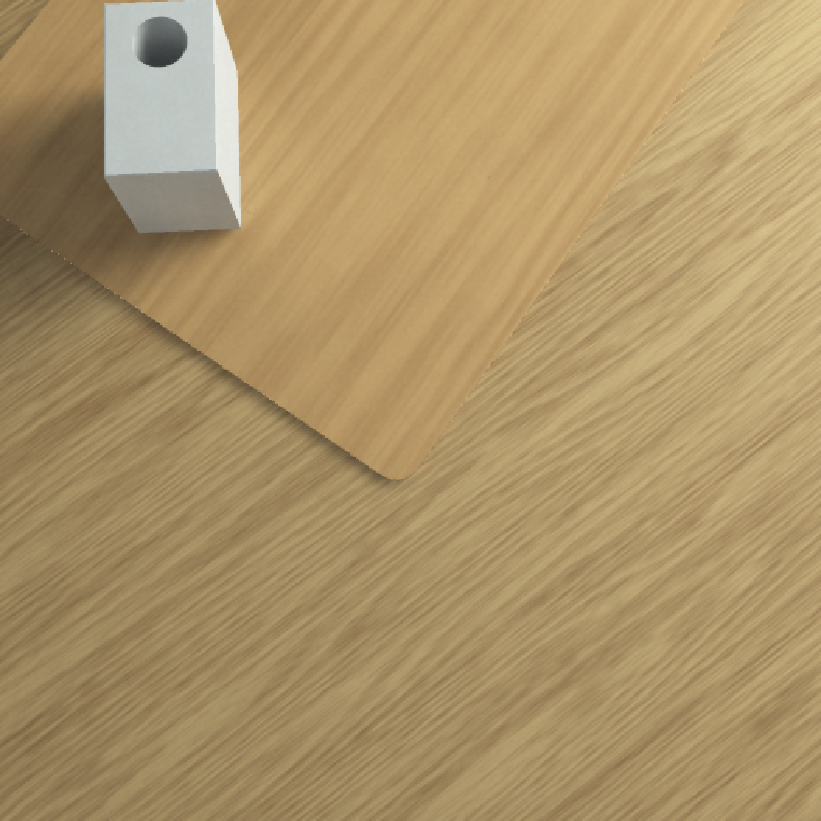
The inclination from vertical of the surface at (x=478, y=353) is 90 deg.
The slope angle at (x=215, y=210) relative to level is 90 deg.
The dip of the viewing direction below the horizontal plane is 78 deg.
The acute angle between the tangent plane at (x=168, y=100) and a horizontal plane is 0 deg.
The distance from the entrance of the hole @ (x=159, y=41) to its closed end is 1.2 in.
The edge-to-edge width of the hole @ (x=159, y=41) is 0.7 in.
